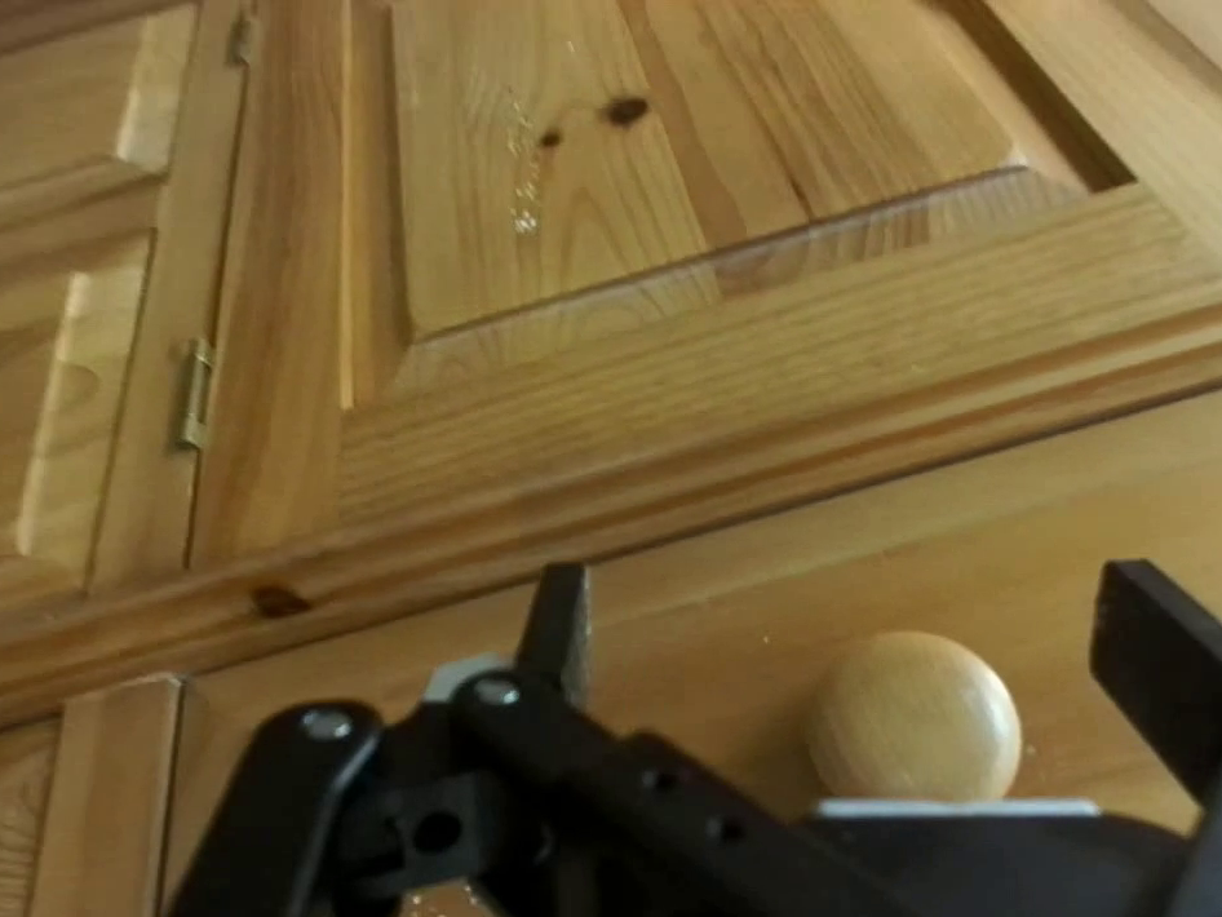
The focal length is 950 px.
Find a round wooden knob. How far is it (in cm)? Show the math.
Position in the image: (921, 722)
Opposite edges: (811, 711), (1020, 719)
Apparent span = √((1020 - 811)² + (719 - 711)²) = 209 px
Physical span ≈ 4.6 cm
Distance from the camera = focal length × physical span / apparent span = 950 × 4.6 / 209 = 20.9 cm
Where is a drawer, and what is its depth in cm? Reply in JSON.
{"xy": [743, 658], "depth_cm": 24.8}
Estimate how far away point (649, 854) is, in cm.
8.3
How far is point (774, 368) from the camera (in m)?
0.296
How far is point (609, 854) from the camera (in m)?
0.089
